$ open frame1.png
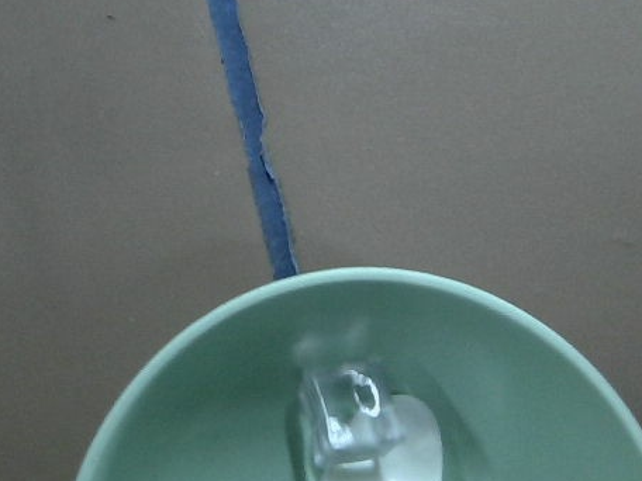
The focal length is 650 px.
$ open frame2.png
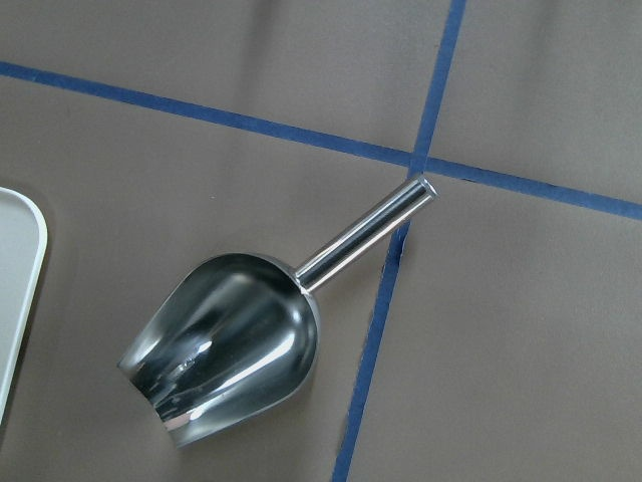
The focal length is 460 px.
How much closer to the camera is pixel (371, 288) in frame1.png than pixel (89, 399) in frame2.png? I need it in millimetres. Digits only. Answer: 174
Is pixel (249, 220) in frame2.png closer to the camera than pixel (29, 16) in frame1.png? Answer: No
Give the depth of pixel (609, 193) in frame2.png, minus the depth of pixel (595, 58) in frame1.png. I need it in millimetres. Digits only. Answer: 85
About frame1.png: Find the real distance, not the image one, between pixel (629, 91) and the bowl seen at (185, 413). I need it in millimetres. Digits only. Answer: 175
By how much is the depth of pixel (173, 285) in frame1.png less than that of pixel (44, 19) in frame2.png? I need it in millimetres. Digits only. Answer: 140
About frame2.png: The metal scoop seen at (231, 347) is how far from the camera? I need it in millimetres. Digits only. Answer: 297
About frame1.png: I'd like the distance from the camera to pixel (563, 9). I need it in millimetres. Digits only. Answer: 223
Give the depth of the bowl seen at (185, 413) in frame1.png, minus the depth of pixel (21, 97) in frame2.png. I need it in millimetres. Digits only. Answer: -172
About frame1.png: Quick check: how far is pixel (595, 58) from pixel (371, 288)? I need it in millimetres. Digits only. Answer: 126
